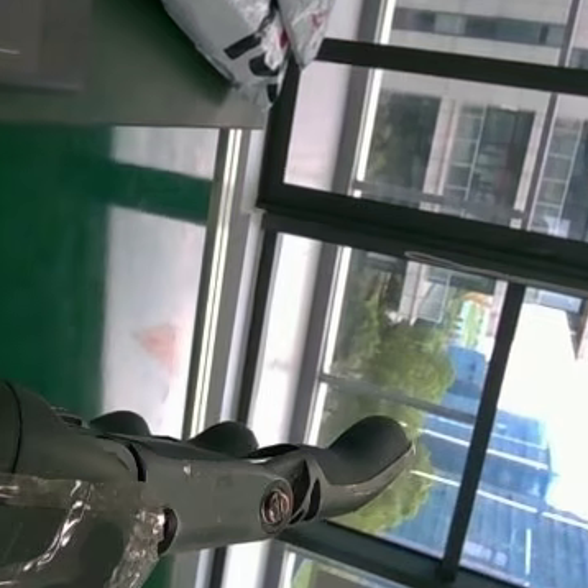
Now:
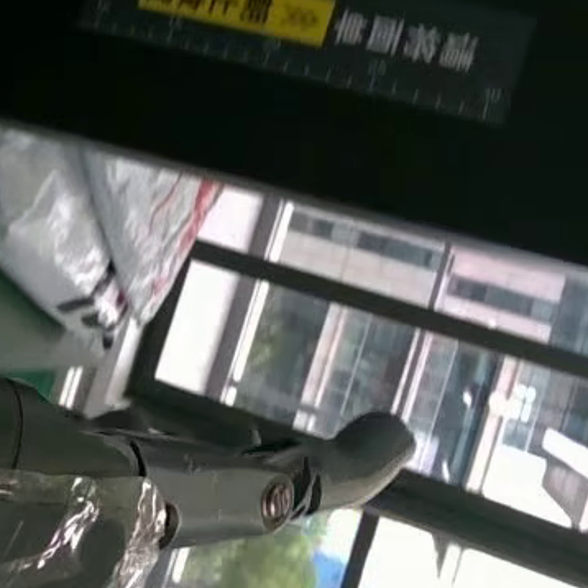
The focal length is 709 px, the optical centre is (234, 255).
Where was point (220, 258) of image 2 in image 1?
[332, 52]
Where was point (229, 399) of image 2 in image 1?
[355, 195]
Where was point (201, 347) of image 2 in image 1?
[320, 156]
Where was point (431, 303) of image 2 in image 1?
[559, 61]
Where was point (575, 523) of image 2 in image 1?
out of view
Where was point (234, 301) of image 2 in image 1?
[346, 99]
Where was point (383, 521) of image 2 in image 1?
[529, 292]
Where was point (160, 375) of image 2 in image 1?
[288, 181]
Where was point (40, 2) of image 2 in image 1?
out of view
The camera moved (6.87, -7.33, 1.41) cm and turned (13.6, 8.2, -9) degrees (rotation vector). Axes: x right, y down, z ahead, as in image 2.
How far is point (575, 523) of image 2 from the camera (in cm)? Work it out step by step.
Match in image 1: out of view, so can't triangulate
Depth ≈ 226.2 cm
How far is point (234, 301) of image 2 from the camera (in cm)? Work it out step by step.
Match in image 1: (346, 99)
Lens distortion: small
Corrected for the turn = (346, 99) rotated by (-13.6, -8.2, 9) degrees = (251, 281)
Parallax in y = 281 − 301 = -20 px
Pixels from centre = 281 − 255 = 26 px
Depth = (focal length × move down − pixels from centre × move ahead) ÷ parallax = (709 × (-7.33) − 26 × 1.41) ÷ (-20) = (-5196.97 − 36.66) ÷ (-20) = -5233.63 ÷ (-20) = 261.7 cm
